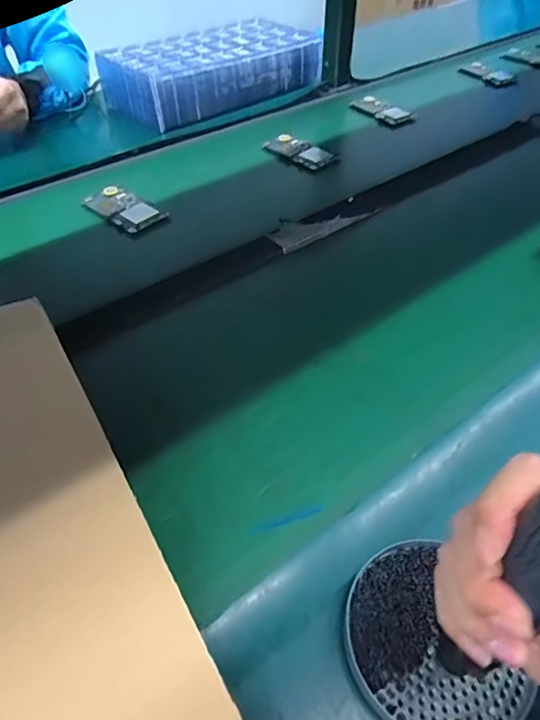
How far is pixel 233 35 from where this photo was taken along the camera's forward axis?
1.018 m

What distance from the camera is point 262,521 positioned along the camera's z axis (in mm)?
396

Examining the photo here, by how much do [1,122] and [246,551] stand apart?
0.772 metres

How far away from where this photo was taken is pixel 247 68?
927mm

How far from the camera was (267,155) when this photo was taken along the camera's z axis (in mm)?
819

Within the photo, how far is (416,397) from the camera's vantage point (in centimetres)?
47.0

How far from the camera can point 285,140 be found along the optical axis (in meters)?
0.845

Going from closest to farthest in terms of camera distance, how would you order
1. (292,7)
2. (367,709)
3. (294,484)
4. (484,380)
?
(367,709), (294,484), (484,380), (292,7)

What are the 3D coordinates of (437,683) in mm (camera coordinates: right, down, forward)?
(100, 194, 306)

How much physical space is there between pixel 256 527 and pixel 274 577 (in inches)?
1.72

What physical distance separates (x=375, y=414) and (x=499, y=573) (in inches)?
9.61

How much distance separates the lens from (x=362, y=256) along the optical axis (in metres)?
0.710

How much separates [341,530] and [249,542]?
7.0 centimetres

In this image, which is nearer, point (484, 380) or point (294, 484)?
point (294, 484)

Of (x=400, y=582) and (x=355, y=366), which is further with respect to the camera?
(x=355, y=366)

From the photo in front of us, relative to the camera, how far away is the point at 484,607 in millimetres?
213

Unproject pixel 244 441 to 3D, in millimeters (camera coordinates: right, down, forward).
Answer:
(-23, 72, 451)

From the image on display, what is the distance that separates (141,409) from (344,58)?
0.841m

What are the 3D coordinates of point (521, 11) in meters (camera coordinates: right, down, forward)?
(0.880, -1.220, 1.790)

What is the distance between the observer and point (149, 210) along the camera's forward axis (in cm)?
69.4

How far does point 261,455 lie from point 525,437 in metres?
0.225

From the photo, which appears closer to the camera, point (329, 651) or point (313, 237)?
point (329, 651)

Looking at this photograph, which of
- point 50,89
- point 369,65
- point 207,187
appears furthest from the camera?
point 369,65
